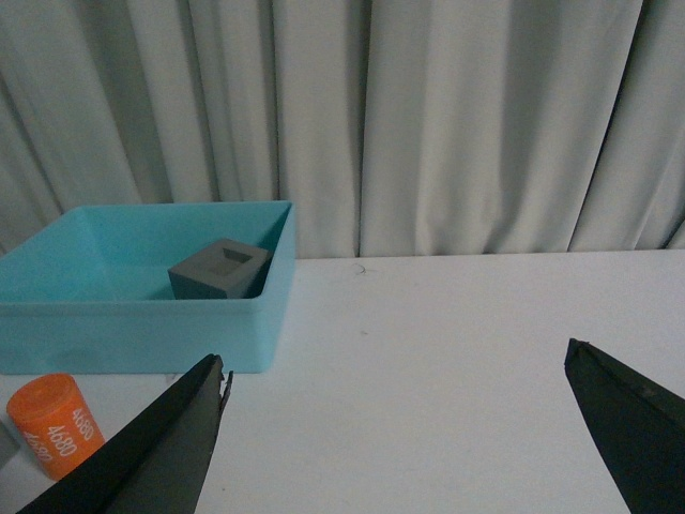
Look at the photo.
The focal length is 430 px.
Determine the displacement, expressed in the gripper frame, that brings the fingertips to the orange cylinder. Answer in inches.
9.0 inches left, then 7.2 inches down, then 5.6 inches forward
